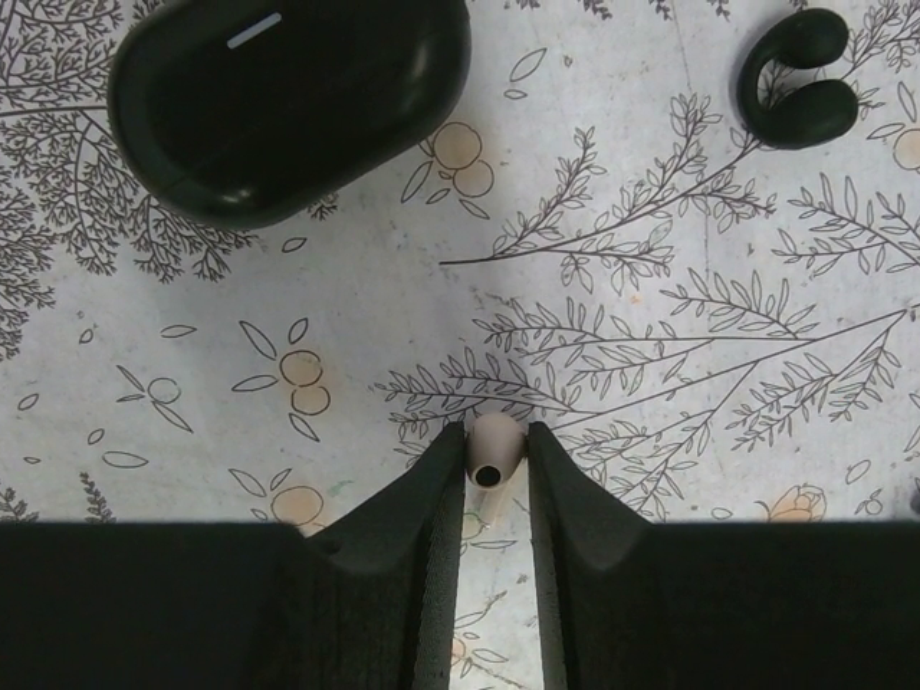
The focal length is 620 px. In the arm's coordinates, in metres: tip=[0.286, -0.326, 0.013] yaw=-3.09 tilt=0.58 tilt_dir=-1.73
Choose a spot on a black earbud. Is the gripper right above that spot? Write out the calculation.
Black earbud: at (811, 118)
Going straight down, the gripper lands at: (498, 429)
Error right in the picture: about 0.065 m
Error up in the picture: about 0.071 m
Picture right, in the arm's axes = (cos(yaw), sin(yaw)) = (cos(-3.09), sin(-3.09)) = (-0.999, -0.052)
Picture up, in the arm's axes = (-sin(yaw), cos(yaw)) = (0.052, -0.999)
Move = error right * picture right + error up * picture up = 0.065 * (-0.999, -0.052) + 0.071 * (0.052, -0.999) = (-0.061, -0.074) m
New position = tip + move = (0.286, -0.326) + (-0.061, -0.074) = (0.225, -0.400) m
Distance to move = sqrt((-0.061)^2 + (-0.074)^2) = 0.096 m
Lined up (within 0.02 m)? 0.096 >= 0.02, so no
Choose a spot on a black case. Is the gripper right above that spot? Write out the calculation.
Black case: at (252, 122)
Going straight down, the gripper lands at: (498, 429)
Error right in the picture: about -0.044 m
Error up in the picture: about 0.068 m
Picture right, in the arm's axes = (cos(yaw), sin(yaw)) = (cos(-3.09), sin(-3.09)) = (-0.999, -0.052)
Picture up, in the arm's axes = (-sin(yaw), cos(yaw)) = (0.052, -0.999)
Move = error right * picture right + error up * picture up = -0.044 * (-0.999, -0.052) + 0.068 * (0.052, -0.999) = (0.047, -0.066) m
New position = tip + move = (0.286, -0.326) + (0.047, -0.066) = (0.333, -0.392) m
Distance to move = sqrt(0.047^2 + (-0.066)^2) = 0.081 m
Lined up (within 0.02 m)? 0.081 >= 0.02, so no
